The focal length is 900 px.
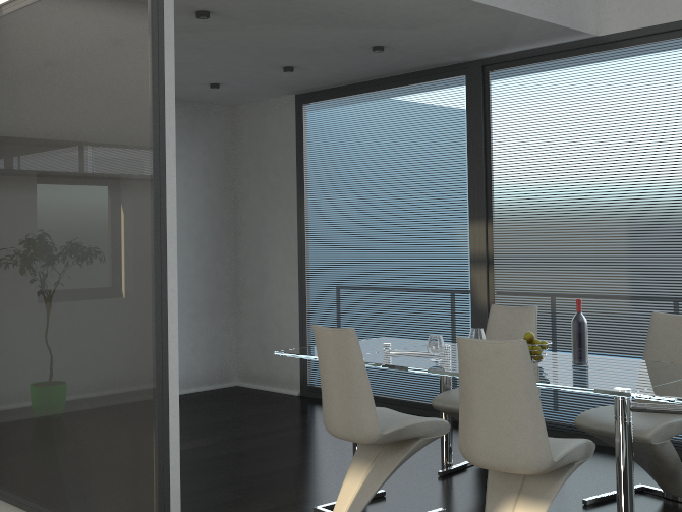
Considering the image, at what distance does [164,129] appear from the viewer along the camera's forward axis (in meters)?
3.72

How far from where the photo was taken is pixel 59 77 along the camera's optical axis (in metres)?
3.39

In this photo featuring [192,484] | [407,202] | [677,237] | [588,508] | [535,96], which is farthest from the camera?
[407,202]

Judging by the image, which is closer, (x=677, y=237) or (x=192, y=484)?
(x=192, y=484)

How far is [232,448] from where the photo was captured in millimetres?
6097

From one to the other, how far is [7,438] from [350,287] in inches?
180

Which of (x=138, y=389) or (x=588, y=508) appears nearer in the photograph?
(x=138, y=389)

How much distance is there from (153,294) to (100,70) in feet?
3.04

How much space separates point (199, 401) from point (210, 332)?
2.76 ft

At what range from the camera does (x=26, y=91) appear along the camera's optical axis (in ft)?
10.8

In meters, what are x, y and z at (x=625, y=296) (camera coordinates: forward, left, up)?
(5.89, -1.84, -0.26)

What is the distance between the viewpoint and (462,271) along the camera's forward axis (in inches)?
268

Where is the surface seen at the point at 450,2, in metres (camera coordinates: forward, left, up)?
(5.01, -0.61, 1.42)

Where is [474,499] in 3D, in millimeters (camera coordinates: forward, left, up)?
(4850, -705, -1282)

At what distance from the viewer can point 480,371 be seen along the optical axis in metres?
3.81

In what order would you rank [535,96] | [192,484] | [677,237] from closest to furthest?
[192,484], [677,237], [535,96]

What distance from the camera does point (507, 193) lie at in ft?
21.5

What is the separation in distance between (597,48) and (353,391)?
10.1 feet

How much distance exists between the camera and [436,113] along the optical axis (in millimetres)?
6965

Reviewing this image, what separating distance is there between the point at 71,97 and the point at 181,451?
3220 mm

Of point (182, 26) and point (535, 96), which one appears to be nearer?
point (182, 26)

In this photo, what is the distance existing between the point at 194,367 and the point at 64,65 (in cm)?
531

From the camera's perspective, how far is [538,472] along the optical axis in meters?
3.78
